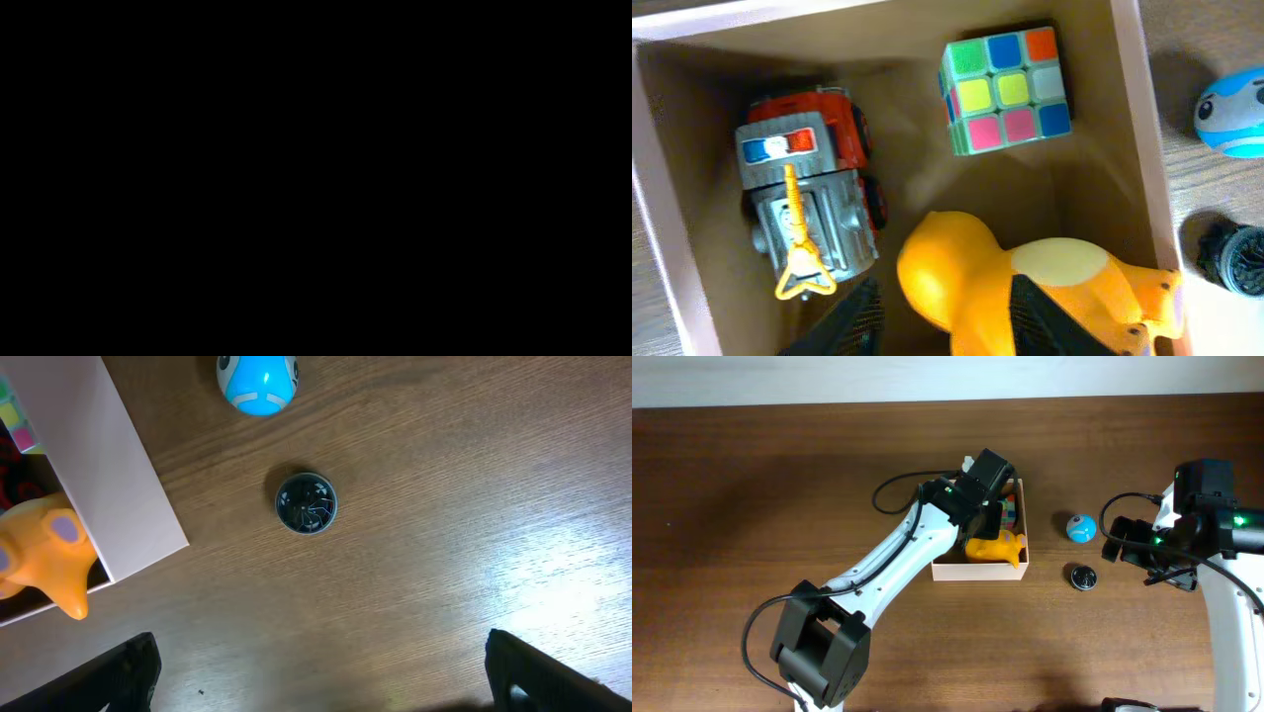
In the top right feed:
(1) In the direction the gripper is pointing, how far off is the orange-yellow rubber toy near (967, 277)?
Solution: Around 4.9 centimeters to go.
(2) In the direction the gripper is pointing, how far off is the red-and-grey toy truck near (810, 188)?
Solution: Around 5.4 centimeters to go.
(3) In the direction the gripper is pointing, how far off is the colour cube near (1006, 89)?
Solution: Around 9.5 centimeters to go.
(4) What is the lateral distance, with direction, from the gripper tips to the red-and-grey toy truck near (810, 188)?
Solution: About 6.1 centimeters to the left.
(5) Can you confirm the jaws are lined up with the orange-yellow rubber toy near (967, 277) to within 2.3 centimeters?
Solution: No.
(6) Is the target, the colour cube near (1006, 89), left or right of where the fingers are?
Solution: Looks like right.
